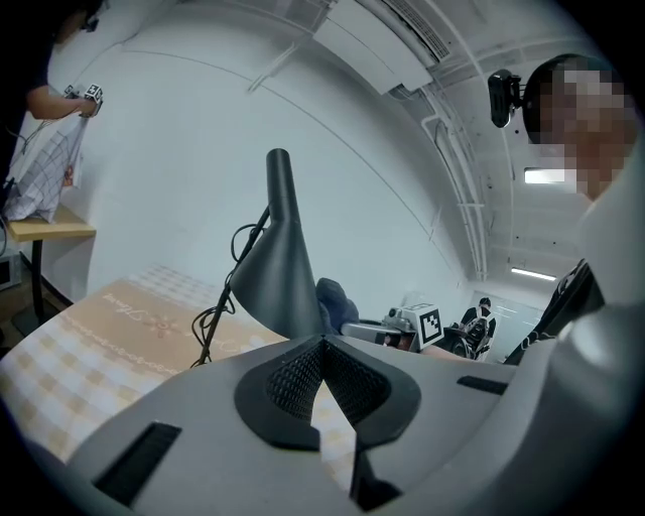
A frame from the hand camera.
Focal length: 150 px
Checking the point at (223, 268) against the point at (207, 323), the one with less depth is the point at (207, 323).
The camera sees the point at (281, 178) at a depth of 22.2 cm.
Depth-wise, of the point at (210, 286) and the point at (415, 261), the nearer is the point at (210, 286).
The distance between the lens and the point at (347, 177) is 117.4 cm.
The straight-line distance between the point at (210, 286) and the point at (415, 261) is 216.8 cm.
In this image, the depth of the point at (302, 121) is roughly 92.3 cm.
